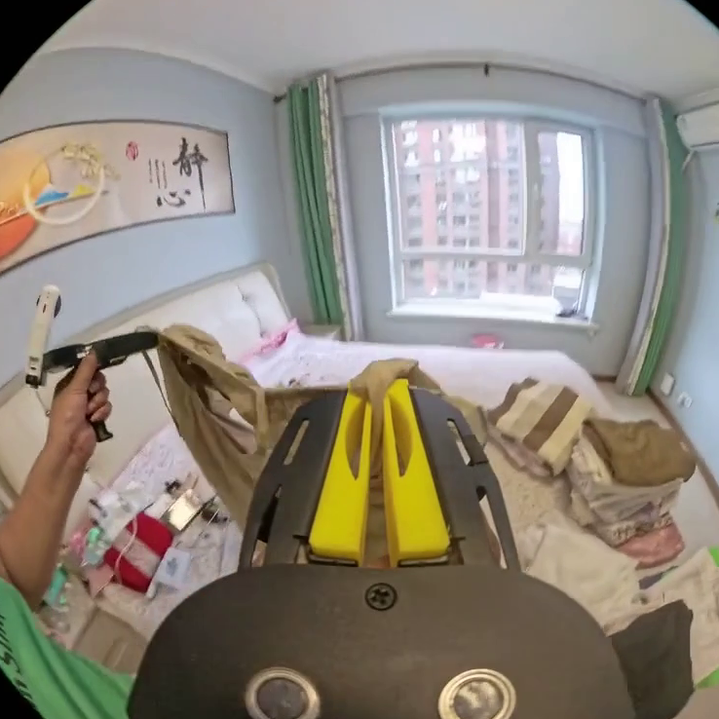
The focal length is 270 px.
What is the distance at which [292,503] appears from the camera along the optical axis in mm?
66

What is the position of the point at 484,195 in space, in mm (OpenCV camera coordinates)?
(1053, -1462, 2022)

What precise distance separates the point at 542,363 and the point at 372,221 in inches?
72.06

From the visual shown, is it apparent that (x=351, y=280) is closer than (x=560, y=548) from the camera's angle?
No

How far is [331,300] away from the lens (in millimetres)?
2491

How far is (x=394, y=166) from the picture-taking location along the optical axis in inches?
86.03

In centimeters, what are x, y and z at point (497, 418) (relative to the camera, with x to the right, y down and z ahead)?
(52.3, 21.6, 94.0)

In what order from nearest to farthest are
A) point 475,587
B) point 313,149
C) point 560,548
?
point 475,587, point 560,548, point 313,149

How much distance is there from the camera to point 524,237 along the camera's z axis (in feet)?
6.561

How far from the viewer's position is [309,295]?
2596mm

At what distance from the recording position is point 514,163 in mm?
1788

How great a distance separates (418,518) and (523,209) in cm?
267.8

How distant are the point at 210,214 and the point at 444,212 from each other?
1.915 meters

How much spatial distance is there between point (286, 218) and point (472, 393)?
2.313 meters

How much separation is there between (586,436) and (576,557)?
15.48 inches

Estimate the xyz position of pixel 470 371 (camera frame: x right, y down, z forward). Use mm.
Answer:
(622, 60, 1462)

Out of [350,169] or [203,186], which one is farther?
[350,169]

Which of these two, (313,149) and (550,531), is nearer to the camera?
(550,531)

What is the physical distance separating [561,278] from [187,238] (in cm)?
298.7

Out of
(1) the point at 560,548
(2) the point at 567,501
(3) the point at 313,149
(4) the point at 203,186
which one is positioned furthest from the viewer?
(3) the point at 313,149

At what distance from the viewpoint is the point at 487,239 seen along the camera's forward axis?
2.153 m

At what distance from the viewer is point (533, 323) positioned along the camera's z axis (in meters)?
2.004

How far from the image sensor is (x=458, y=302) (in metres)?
2.427
